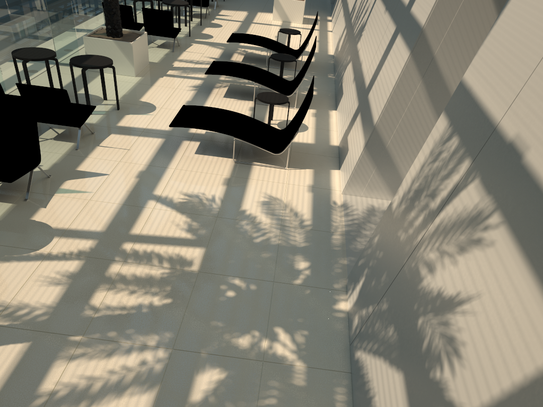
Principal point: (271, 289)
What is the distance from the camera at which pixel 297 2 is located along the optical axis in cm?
1482

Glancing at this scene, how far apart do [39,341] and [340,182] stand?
471 cm

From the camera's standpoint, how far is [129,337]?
13.8ft

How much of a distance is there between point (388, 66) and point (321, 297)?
3.52 metres

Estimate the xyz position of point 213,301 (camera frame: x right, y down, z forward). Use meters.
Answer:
(-0.59, 0.12, 4.70)

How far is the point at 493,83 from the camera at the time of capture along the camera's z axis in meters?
3.19

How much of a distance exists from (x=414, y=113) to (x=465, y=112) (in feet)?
8.36

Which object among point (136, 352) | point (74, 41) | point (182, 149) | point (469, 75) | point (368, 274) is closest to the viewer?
point (469, 75)

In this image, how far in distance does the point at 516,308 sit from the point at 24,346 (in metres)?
3.80

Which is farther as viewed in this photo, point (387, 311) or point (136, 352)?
point (136, 352)

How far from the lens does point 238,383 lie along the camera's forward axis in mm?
3948

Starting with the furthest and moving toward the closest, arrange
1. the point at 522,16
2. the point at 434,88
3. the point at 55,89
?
the point at 55,89, the point at 434,88, the point at 522,16

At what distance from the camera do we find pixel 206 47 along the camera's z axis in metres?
11.9

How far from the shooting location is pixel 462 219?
3.04 metres

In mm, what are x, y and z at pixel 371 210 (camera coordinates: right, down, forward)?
(1392, -1093, 6405)

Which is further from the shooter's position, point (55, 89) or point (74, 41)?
point (74, 41)

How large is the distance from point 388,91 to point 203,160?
2839 mm

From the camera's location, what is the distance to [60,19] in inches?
363

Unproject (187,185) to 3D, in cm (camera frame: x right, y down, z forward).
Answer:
(-116, -145, 643)

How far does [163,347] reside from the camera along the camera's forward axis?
4.17 m

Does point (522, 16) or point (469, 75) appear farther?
point (469, 75)

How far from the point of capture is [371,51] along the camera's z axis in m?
7.62

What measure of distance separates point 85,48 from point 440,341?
31.5 ft
